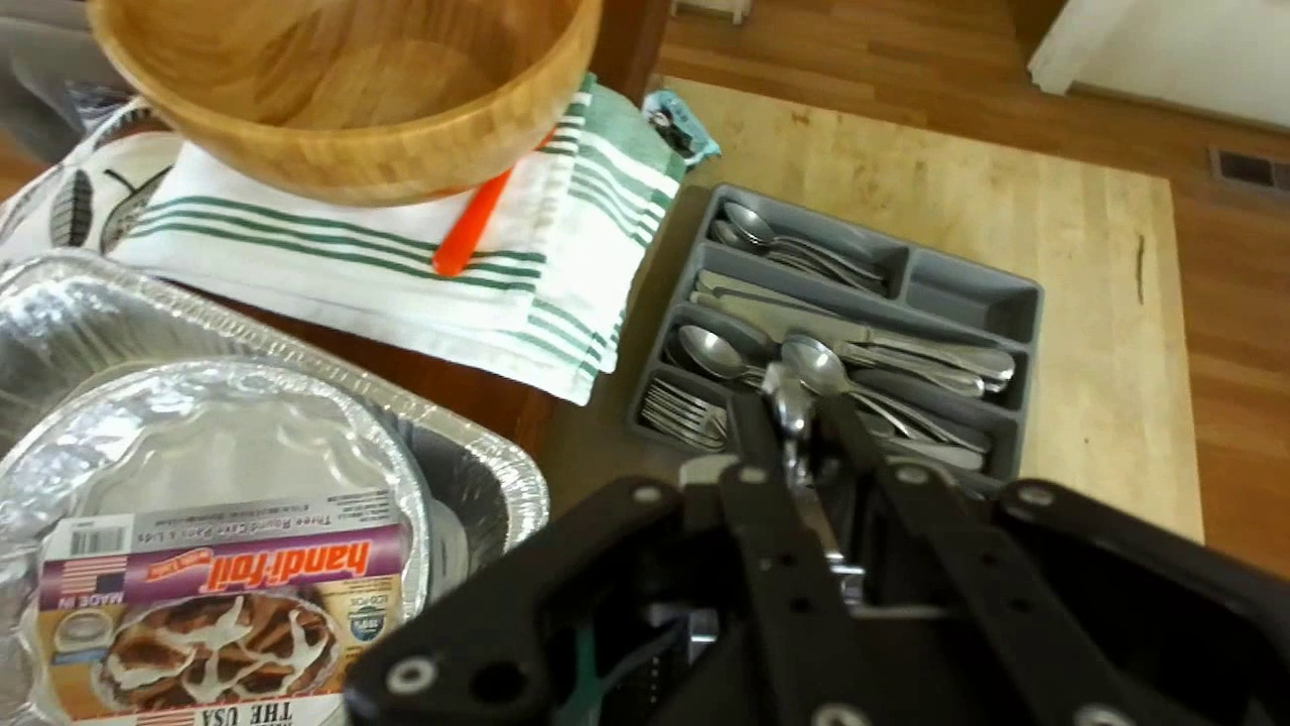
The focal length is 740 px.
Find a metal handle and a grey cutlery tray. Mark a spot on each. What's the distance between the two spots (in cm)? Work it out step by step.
Metal handle: pixel (979, 359), depth ≈ 61.9 cm
Grey cutlery tray: pixel (955, 300), depth ≈ 67.7 cm
Difference across the image ≈ 5.4 cm
Depth difference = 67.7 - 61.9 = 5.8 cm
Total distance = √(difference across the image² + depth difference²) = √(5.4² + 5.8²) = 7.9 cm
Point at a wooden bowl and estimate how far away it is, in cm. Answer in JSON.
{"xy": [369, 102], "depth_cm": 52.0}
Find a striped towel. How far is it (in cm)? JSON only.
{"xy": [315, 260], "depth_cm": 47.2}
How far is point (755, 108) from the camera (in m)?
0.77
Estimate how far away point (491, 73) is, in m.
0.53
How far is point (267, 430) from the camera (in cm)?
38.9
